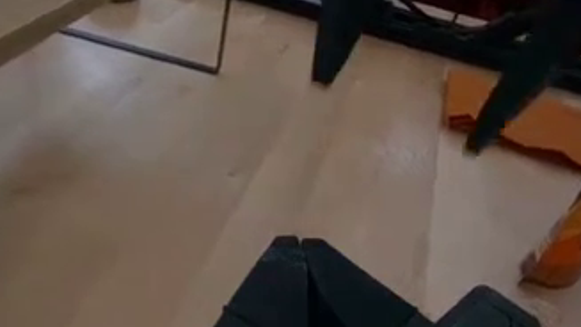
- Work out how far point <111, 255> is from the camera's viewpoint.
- Close to 31.5 cm.
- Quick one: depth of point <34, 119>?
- It's about 41.0 cm away.
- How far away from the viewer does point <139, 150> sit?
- Roughly 40.5 cm.
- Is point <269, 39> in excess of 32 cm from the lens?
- yes
